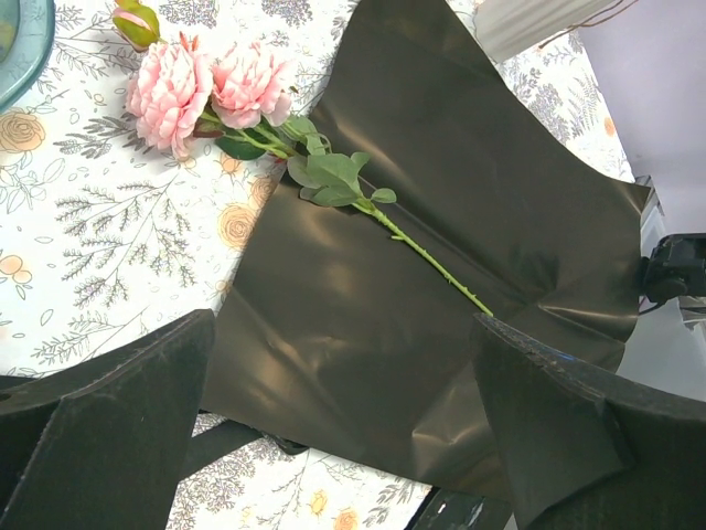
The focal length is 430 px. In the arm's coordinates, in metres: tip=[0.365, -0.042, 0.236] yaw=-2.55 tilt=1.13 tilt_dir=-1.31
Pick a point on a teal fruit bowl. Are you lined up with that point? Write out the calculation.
Teal fruit bowl: at (25, 19)
Spot straight below the gripper: (182, 328)
Error right in the image ≈ -0.108 m
Error up in the image ≈ 0.155 m
Image right, in the arm's axes = (cos(yaw), sin(yaw)) = (cos(-2.55), sin(-2.55)) = (-0.830, -0.558)
Image up, in the arm's axes = (-sin(yaw), cos(yaw)) = (0.558, -0.830)
Move = error right × image right + error up × image up = -0.108 × (-0.830, -0.558) + 0.155 × (0.558, -0.830) = (0.176, -0.068) m
Goal = tip + move = (0.365, -0.042) + (0.176, -0.068) = (0.541, -0.110) m
Length of the move = √(0.176² + (-0.068)²) = 0.189 m
Lined up (within 0.02 m)? 0.189 ≥ 0.02, so no
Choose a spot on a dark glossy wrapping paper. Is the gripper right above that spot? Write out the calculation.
Dark glossy wrapping paper: at (342, 358)
Spot straight below the gripper: (182, 328)
Error right in the image ≈ 0.142 m
Error up in the image ≈ -0.025 m
Image right, in the arm's axes = (cos(yaw), sin(yaw)) = (cos(-2.55), sin(-2.55)) = (-0.830, -0.558)
Image up, in the arm's axes = (-sin(yaw), cos(yaw)) = (0.558, -0.830)
Move = error right × image right + error up × image up = 0.142 × (-0.830, -0.558) + (-0.025) × (0.558, -0.830) = (-0.132, -0.058) m
Goal = tip + move = (0.365, -0.042) + (-0.132, -0.058) = (0.233, -0.100) m
Length of the move = √((-0.132)² + (-0.058)²) = 0.144 m
Lined up (within 0.02 m)? 0.144 ≥ 0.02, so no
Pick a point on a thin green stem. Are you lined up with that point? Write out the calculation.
Thin green stem: at (383, 220)
Spot straight below the gripper: (182, 328)
Error right in the image ≈ 0.185 m
Error up in the image ≈ 0.108 m
Image right, in the arm's axes = (cos(yaw), sin(yaw)) = (cos(-2.55), sin(-2.55)) = (-0.830, -0.558)
Image up, in the arm's axes = (-sin(yaw), cos(yaw)) = (0.558, -0.830)
Move = error right × image right + error up × image up = 0.185 × (-0.830, -0.558) + 0.108 × (0.558, -0.830) = (-0.093, -0.193) m
Goal = tip + move = (0.365, -0.042) + (-0.093, -0.193) = (0.272, -0.235) m
Length of the move = √((-0.093)² + (-0.193)²) = 0.214 m
Lined up (within 0.02 m)? 0.214 ≥ 0.02, so no
